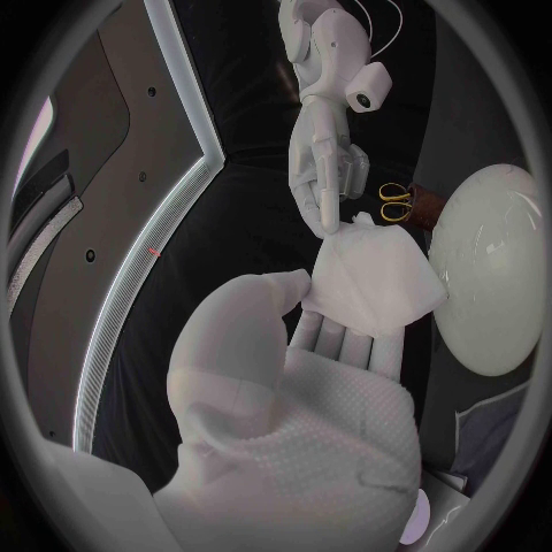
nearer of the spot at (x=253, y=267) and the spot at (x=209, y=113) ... The spot at (x=253, y=267)
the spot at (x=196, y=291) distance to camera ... 34.0 inches
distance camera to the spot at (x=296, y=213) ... 34.9 inches
